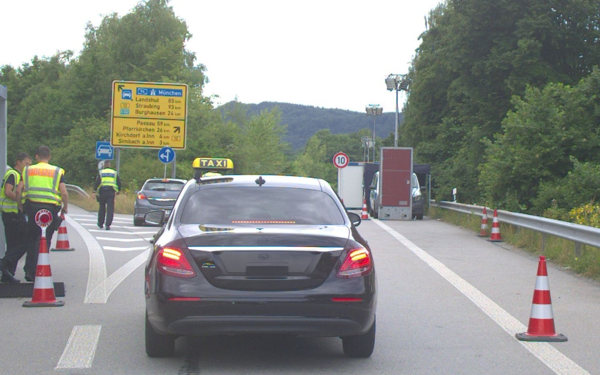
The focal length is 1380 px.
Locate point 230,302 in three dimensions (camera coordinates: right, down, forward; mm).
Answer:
(-507, 832, 10048)

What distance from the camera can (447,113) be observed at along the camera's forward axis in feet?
230

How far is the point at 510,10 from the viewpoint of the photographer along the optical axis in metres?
51.8

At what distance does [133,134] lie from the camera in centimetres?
6125

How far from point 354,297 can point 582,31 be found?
1631 inches

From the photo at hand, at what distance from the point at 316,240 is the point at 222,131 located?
201 feet

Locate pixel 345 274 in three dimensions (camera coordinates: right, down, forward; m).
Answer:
(0.33, 0.63, 10.13)

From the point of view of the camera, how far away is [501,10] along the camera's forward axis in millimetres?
51206

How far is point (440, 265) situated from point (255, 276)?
43.2ft

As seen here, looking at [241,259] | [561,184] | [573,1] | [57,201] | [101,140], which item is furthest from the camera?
[101,140]

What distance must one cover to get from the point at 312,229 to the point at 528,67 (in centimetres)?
4117

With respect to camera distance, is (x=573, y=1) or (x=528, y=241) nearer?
(x=528, y=241)

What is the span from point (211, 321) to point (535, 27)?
41.7m

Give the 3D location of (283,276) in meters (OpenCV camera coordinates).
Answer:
(-0.12, 0.65, 10.23)

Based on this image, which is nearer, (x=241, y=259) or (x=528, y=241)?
(x=241, y=259)

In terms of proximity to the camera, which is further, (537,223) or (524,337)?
(537,223)

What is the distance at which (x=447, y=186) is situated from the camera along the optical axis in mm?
57862

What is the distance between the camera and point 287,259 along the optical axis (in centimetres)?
1016

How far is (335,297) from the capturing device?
10101mm

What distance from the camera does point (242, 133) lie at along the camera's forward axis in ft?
239

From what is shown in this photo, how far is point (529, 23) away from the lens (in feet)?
170

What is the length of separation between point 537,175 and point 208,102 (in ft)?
139

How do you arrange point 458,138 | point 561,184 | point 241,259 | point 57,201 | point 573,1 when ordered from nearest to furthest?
point 241,259 < point 57,201 < point 561,184 < point 573,1 < point 458,138
